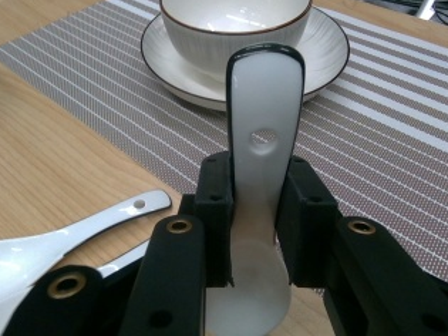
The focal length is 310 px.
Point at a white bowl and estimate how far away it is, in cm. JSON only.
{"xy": [199, 19], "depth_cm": 26.6}
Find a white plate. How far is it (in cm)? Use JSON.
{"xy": [323, 47], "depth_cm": 28.9}
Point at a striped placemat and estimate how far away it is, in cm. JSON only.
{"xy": [407, 127], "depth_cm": 24.9}
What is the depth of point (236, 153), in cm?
8.6
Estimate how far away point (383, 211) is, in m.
0.203
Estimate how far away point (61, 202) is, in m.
0.207
